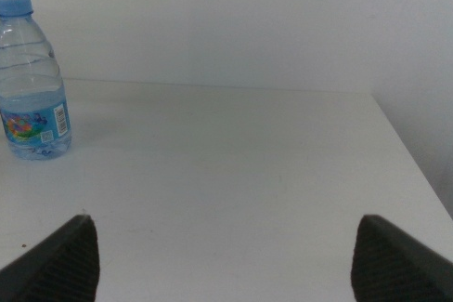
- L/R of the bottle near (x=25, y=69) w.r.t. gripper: Left.
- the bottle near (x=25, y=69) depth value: 40 cm.
